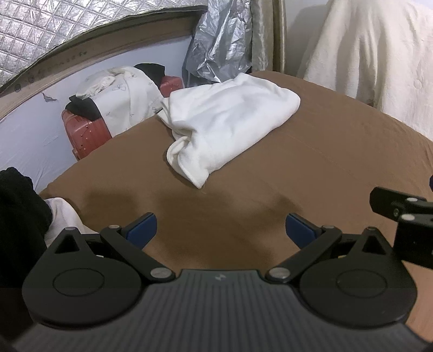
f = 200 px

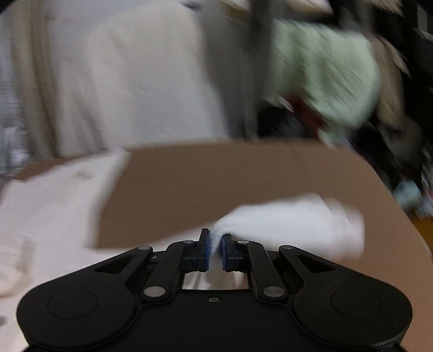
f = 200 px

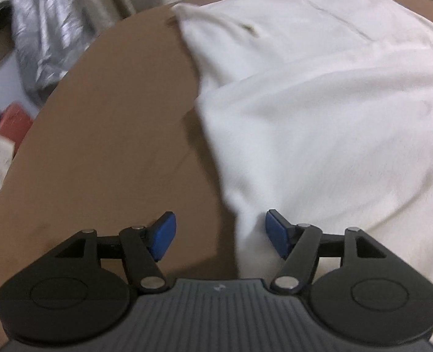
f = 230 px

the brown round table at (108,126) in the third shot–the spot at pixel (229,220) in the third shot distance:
20.2cm
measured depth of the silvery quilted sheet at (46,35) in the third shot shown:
58.4cm
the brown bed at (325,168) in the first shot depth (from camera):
38.6cm
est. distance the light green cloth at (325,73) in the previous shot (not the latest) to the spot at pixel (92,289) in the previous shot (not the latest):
89.5cm
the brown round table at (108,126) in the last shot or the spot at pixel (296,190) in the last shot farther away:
the brown round table at (108,126) in the last shot
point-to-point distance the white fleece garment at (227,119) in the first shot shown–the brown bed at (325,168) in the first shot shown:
24.1cm
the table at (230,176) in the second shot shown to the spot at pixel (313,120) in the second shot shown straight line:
64.7cm
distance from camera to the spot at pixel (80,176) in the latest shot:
23.1cm
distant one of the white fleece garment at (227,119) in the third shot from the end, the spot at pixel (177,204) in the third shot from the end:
the white fleece garment at (227,119) in the third shot from the end
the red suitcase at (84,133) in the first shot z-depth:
46.9cm
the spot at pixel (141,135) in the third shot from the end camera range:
49.4cm
